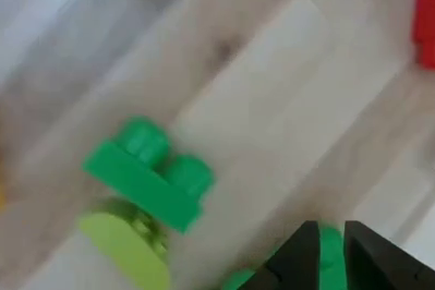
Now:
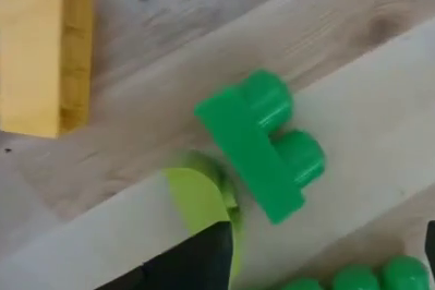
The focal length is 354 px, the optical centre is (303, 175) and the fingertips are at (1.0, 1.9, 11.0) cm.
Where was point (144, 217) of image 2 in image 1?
[82, 264]
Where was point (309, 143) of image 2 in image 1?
[190, 163]
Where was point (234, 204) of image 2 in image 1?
[146, 228]
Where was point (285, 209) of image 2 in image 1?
[186, 220]
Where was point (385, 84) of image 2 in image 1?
[246, 91]
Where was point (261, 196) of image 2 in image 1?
[161, 216]
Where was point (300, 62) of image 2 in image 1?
[168, 97]
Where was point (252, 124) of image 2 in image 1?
[134, 164]
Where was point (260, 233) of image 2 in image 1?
[179, 243]
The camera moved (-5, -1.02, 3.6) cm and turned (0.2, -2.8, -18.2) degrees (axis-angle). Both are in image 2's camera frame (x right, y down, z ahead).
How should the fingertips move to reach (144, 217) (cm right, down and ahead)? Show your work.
In image 1: (82, 264)
Lens distortion: small
Corrected for the turn = (82, 264) rotated by (-0.2, 2.8, 18.2) degrees = (89, 194)
Parallax in x = 89 - 144 = -55 px
Pixels from centre = 89 - 303 = -214 px
Depth = (focal length * move right - pixels from centre * move ahead) / parallax = (354 * (-5) - (-214) * 3.6) / (-55) = (-1770 - (-770.4)) / (-55) = -999.6 / (-55) = 18.2 cm
Right of the camera = (x - centre x) * depth / focal length = (144 - 303) * 18.2 / 354 = -8.2 cm
Down from the camera = (y - centre y) * depth / focal length = (217 - 175) * 18.2 / 354 = 2.2 cm
From the fingertips = (right, down, depth) - fingertips = (-8.2, 2.2, 18.2) - (1.0, 1.9, 11.0) = (-9.2, 0.3, 7.2) cm
Between the fingers? no
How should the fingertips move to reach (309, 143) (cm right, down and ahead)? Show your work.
In image 1: (190, 163)
Lens distortion: small
Corrected for the turn = (190, 163) rotated by (-0.2, 2.8, 18.2) degrees = (218, 133)
Parallax in x = 218 - 309 = -91 px
Pixels from centre = 218 - 303 = -85 px
Depth = (focal length * move right - pixels from centre * move ahead) / parallax = (354 * (-5) - (-85) * 3.6) / (-91) = (-1770 - (-306)) / (-91) = -1464 / (-91) = 16.1 cm
Right of the camera = (x - centre x) * depth / focal length = (309 - 303) * 16.1 / 354 = 0.3 cm
Down from the camera = (y - centre y) * depth / focal length = (143 - 175) * 16.1 / 354 = -1.5 cm
From the fingertips = (right, down, depth) - fingertips = (0.3, -1.5, 16.1) - (1.0, 1.9, 11.0) = (-0.7, -3.4, 5.1) cm
Between the fingers? no
